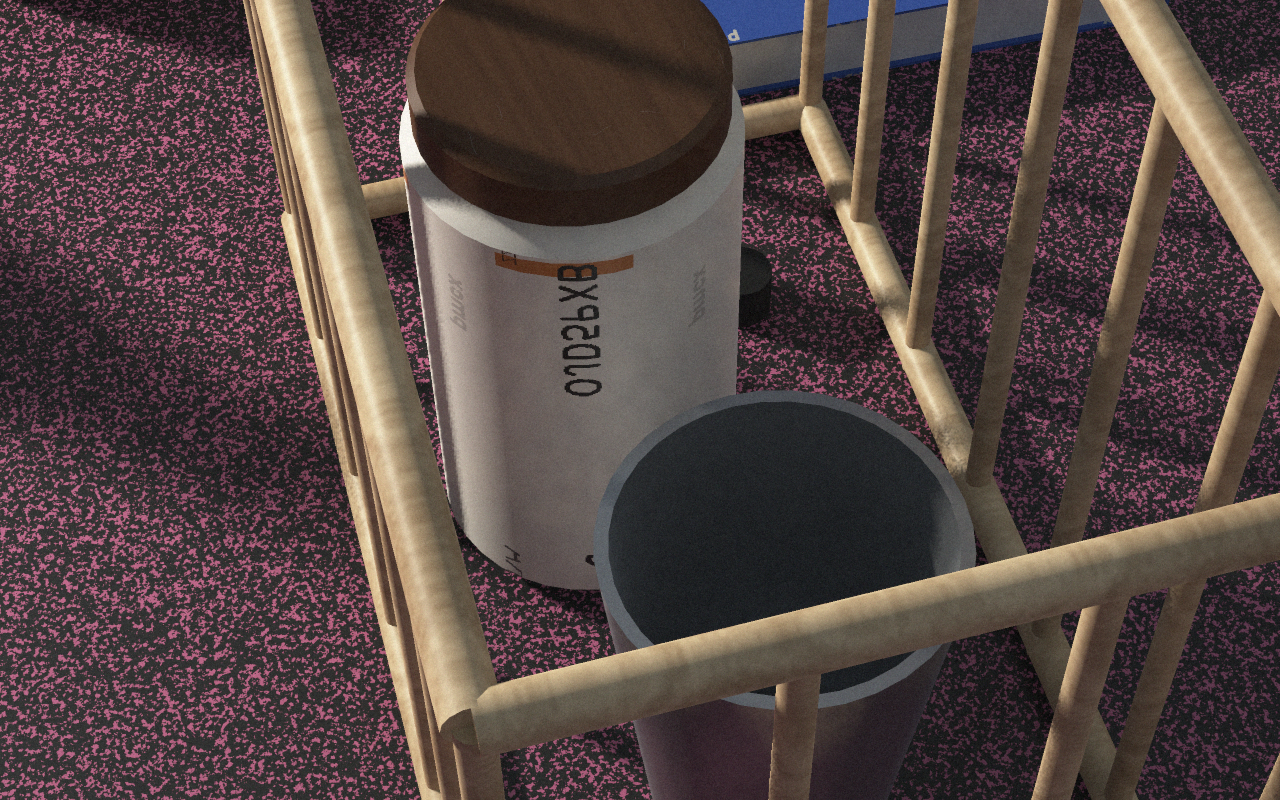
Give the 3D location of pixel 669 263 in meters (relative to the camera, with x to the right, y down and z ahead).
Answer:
(0.006, -0.029, 0.490)

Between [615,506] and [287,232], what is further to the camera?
[287,232]

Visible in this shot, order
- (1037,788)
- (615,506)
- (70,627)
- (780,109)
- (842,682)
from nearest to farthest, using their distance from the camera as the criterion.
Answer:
1. (1037,788)
2. (615,506)
3. (842,682)
4. (70,627)
5. (780,109)

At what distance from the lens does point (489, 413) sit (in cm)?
53.2

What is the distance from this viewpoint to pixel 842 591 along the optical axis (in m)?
0.526

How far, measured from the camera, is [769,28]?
26.61 inches

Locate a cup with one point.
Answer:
(769, 547)

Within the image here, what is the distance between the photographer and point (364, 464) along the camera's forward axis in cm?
51.5

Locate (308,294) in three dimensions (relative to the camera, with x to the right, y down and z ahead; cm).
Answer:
(-8.7, -2.8, 61.0)

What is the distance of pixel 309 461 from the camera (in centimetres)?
61.3

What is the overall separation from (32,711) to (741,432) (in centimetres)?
19.9

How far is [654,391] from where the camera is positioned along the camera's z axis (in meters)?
0.522

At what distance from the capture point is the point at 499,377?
518mm

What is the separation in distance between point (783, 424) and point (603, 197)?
6.4 cm

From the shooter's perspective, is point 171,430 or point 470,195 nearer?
point 470,195

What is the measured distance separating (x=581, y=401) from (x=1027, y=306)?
0.174m

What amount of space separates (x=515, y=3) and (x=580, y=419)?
0.309 feet

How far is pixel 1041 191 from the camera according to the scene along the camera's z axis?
503mm
